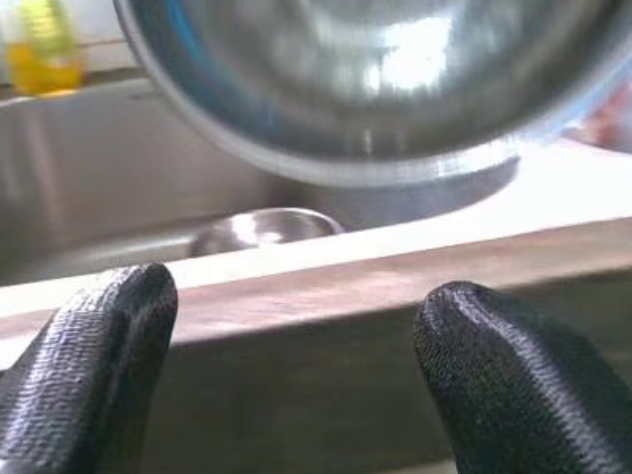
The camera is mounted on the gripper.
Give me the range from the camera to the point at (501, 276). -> Roughly 236 millimeters from the viewpoint.
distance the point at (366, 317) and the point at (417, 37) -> 93 millimeters or so.
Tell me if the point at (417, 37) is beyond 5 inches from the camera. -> Yep.
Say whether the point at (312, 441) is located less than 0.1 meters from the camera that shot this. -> Nope.
